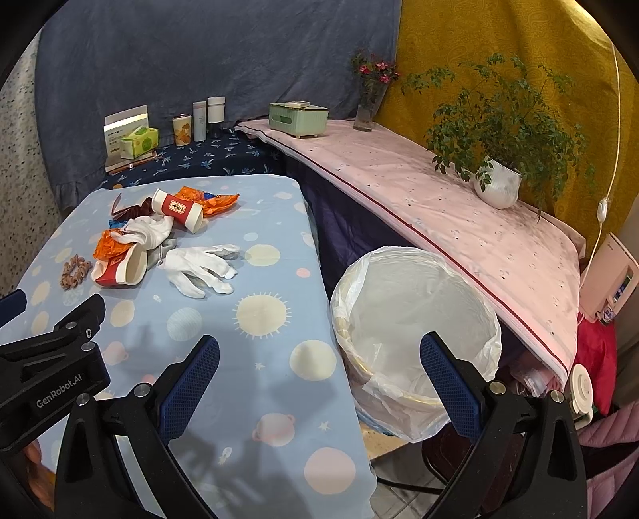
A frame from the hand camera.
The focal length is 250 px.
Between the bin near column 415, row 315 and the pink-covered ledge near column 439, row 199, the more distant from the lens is the pink-covered ledge.
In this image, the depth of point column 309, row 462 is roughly 17.4 cm.
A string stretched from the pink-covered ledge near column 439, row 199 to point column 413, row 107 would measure 74.8 cm.
